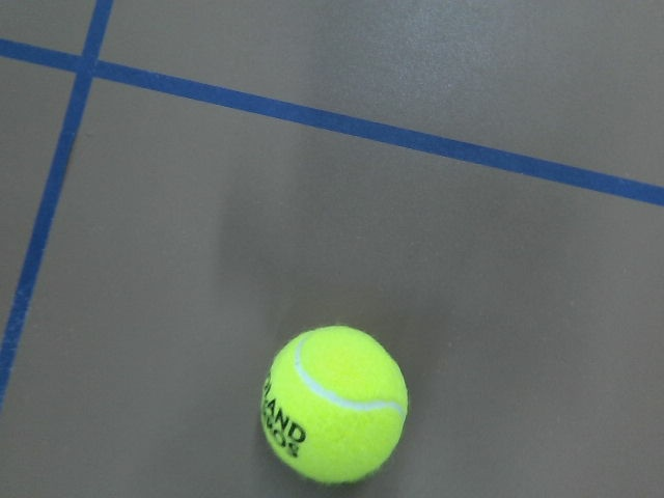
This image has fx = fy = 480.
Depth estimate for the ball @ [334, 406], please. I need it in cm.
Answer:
20.3 centimetres
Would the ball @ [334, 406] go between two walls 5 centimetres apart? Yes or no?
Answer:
No
